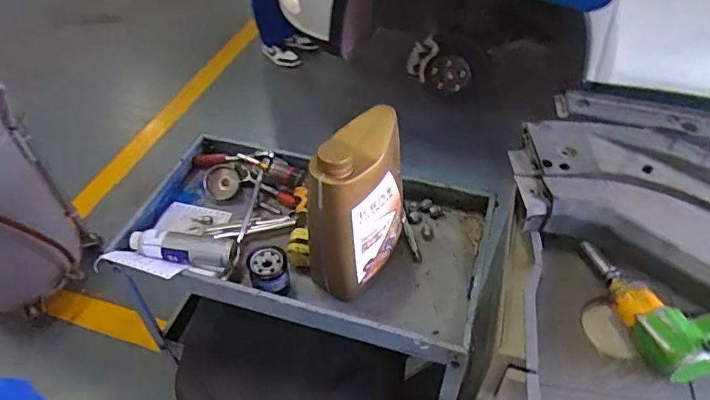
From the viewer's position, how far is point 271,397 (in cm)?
100.5

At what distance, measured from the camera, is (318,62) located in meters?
2.63

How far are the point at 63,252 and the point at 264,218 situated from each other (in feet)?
2.95

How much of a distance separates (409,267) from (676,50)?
3.779ft

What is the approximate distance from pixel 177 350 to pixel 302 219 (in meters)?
0.46

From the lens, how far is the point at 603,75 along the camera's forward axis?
1.62 m

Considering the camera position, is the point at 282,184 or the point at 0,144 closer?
the point at 282,184

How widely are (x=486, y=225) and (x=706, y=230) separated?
0.37 meters

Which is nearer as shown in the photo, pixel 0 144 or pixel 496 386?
pixel 496 386

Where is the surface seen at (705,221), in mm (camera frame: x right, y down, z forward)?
(592, 37, 872)

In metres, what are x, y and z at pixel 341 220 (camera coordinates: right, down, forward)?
(-0.022, 0.032, 0.818)

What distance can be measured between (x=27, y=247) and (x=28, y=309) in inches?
12.07

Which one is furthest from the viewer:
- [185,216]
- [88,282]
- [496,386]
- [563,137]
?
[88,282]

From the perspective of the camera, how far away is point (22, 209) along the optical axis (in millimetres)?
1519

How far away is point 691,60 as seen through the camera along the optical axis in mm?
1534

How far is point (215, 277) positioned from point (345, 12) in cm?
122.0

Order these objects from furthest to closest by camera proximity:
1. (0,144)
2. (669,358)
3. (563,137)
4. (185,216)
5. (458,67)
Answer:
(458,67), (0,144), (185,216), (563,137), (669,358)

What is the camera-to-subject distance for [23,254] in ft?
4.79

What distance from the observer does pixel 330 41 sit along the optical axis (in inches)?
77.59

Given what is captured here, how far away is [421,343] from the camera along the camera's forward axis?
0.83 meters

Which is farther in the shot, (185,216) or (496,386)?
(185,216)

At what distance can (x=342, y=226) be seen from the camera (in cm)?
82.8

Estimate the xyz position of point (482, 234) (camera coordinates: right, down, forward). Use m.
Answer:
(0.253, 0.068, 1.021)
